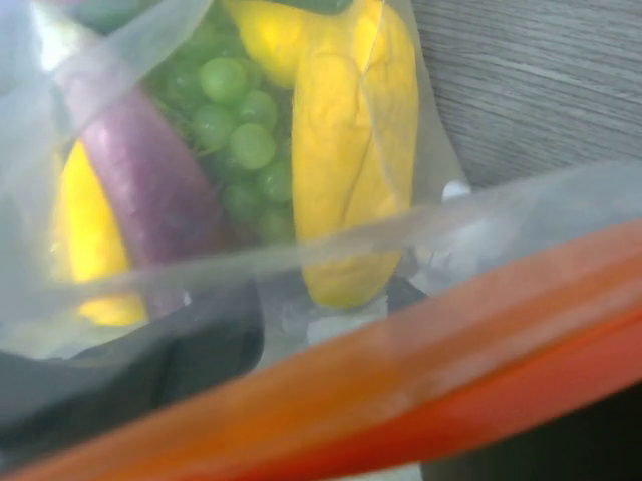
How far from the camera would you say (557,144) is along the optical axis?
153 millimetres

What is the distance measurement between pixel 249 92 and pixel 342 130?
1.72 inches

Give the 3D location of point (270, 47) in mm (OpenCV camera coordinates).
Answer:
(-22, -79, 161)

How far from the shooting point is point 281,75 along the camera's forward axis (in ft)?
0.523

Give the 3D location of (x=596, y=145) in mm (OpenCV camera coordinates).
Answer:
(104, -36, 148)

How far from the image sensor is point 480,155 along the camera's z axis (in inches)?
6.46

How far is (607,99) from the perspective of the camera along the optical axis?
0.146 metres

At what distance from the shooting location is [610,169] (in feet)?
0.478

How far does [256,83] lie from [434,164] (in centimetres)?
8.0

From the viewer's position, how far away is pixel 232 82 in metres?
0.159

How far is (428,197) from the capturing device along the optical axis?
0.159m

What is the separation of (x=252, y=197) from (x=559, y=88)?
5.05 inches

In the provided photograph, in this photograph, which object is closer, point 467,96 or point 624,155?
point 624,155

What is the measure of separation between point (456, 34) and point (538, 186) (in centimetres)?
7.3

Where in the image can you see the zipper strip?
(401, 392)

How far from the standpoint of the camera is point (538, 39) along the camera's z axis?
0.154m
